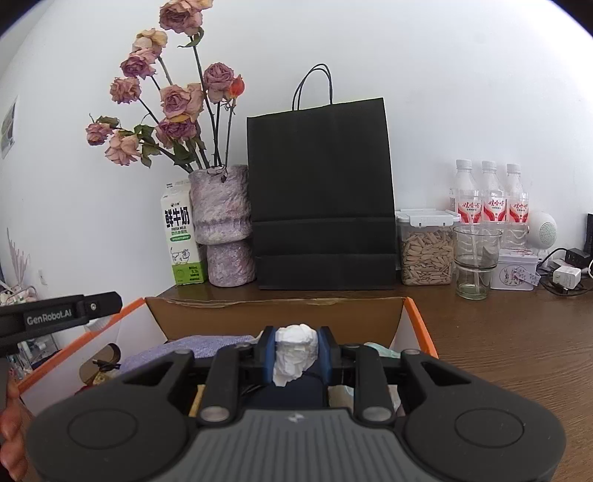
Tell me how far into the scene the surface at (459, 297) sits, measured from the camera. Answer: Roughly 39.5 centimeters
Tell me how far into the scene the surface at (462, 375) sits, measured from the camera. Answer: Roughly 6.7 centimeters
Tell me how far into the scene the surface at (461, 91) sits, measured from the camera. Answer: Roughly 40.8 centimeters
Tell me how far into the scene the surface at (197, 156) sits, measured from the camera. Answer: Roughly 46.8 centimeters
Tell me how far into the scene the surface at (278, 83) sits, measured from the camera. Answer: Roughly 49.9 centimeters
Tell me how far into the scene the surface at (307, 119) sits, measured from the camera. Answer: Roughly 42.6 centimeters
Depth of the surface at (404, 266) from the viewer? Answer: Roughly 45.7 centimeters
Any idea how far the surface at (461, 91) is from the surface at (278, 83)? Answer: Roughly 39.4 centimeters
